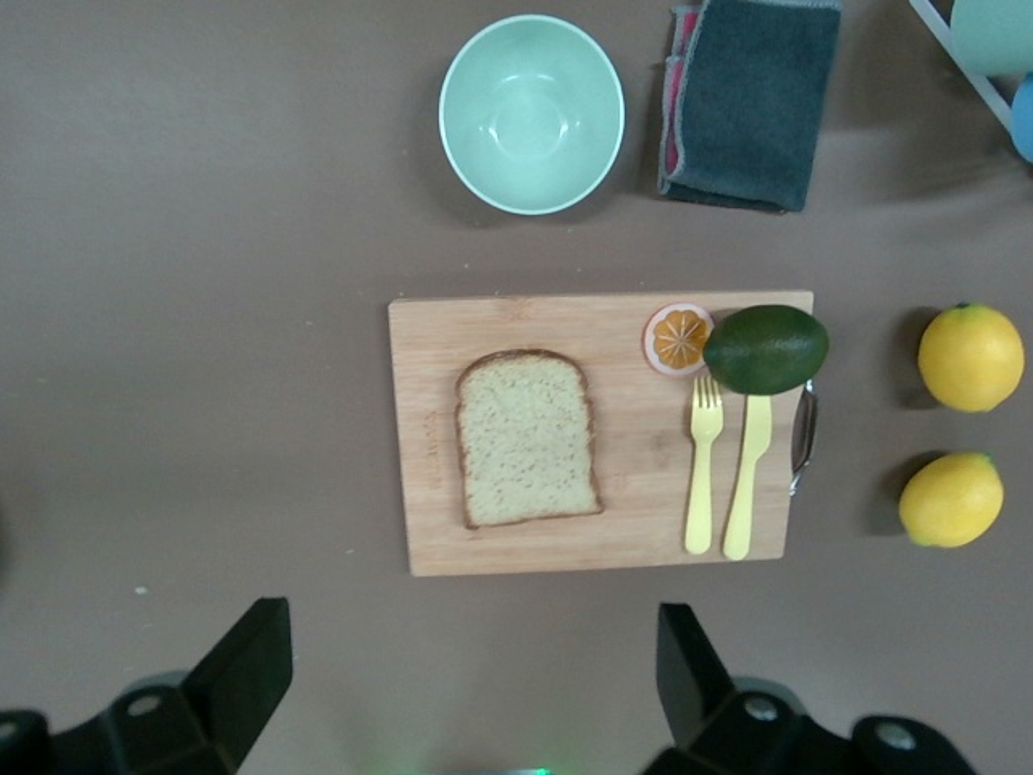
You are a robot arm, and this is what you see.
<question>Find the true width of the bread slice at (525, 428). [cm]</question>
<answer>10.7 centimetres</answer>
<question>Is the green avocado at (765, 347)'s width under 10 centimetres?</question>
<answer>Yes</answer>
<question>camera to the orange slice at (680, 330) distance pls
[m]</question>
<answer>0.483 metres</answer>
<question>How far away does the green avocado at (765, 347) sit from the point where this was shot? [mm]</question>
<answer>434 millimetres</answer>
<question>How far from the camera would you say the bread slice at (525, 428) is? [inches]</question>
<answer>19.6 inches</answer>
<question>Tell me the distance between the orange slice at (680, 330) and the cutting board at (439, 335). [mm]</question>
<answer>186 millimetres</answer>
